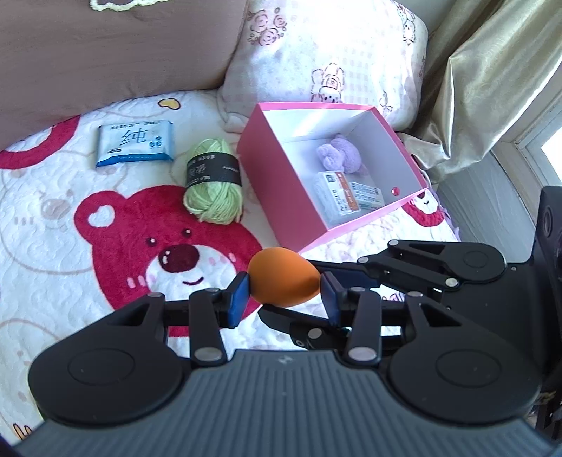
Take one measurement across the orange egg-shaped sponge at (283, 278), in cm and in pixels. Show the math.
True size ≈ 3.5 cm
Edges: (283, 248), (283, 307)
Size in the image = 307 - 248 = 59 px
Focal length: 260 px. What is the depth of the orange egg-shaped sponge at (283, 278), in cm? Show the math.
Distance = focal length * true size / size in the image = 260 * 3.5 / 59 = 15.4 cm
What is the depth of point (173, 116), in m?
0.40
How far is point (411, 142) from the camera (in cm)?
63.1
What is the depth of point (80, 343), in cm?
5.1
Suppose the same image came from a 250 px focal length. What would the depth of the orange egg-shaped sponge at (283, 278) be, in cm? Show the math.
Distance = focal length * true size / size in the image = 250 * 3.5 / 59 = 14.8 cm
